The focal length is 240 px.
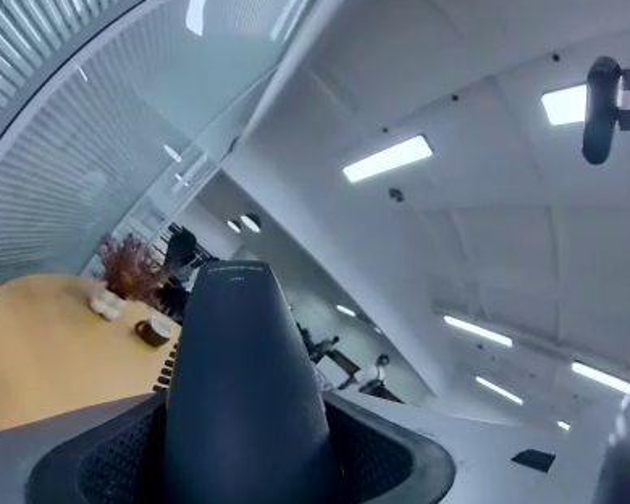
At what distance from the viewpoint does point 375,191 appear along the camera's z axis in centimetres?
404.5

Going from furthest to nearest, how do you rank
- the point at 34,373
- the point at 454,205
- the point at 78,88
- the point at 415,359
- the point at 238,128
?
the point at 415,359 > the point at 454,205 > the point at 238,128 > the point at 78,88 > the point at 34,373

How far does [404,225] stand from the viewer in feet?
14.041

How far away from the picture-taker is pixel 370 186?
157.76 inches

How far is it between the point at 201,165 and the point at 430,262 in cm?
418.7

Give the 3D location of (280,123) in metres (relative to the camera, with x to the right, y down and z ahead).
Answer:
(-0.455, -2.018, 3.637)

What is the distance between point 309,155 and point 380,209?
4.875ft

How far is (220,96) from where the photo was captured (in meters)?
1.118

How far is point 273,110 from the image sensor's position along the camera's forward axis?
3301 mm

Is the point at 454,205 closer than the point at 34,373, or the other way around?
the point at 34,373

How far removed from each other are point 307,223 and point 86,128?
3.573 m

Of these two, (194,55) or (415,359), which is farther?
(415,359)

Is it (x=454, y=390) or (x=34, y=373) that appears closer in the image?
(x=34, y=373)

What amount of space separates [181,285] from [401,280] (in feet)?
13.979

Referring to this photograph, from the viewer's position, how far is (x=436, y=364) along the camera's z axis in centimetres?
601.5

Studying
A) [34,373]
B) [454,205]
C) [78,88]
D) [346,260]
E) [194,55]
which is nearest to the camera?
[34,373]

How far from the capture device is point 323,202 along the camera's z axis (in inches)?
161.34

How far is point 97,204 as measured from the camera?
0.739 metres

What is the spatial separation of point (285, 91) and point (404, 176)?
194.0 centimetres

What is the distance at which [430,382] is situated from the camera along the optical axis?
5.953m

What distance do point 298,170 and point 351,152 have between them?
84.7 centimetres

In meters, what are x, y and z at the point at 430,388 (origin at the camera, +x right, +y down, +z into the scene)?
(3.250, 3.479, 6.023)

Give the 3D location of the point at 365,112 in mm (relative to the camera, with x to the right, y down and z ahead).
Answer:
(693, -1714, 2950)
